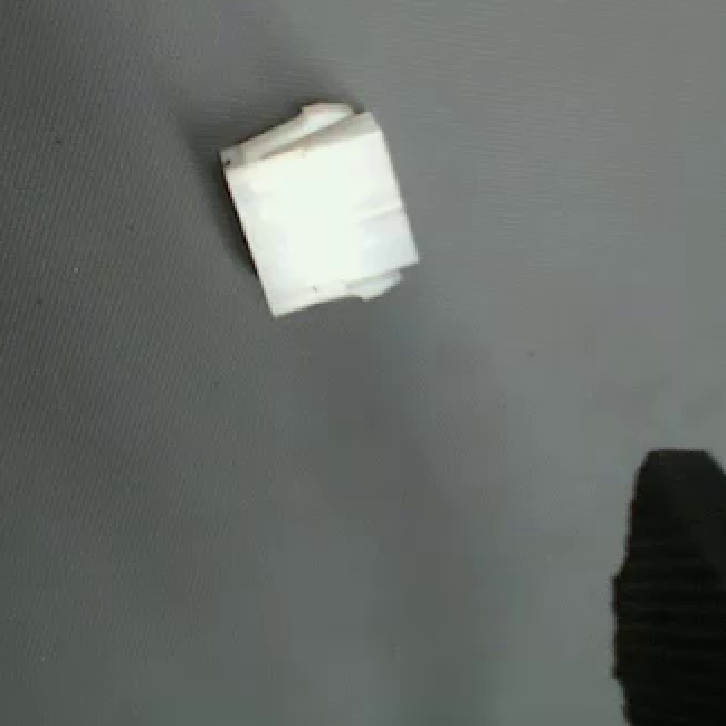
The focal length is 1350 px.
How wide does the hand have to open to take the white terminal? 2.3 cm.
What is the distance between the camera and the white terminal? 19.0 cm.
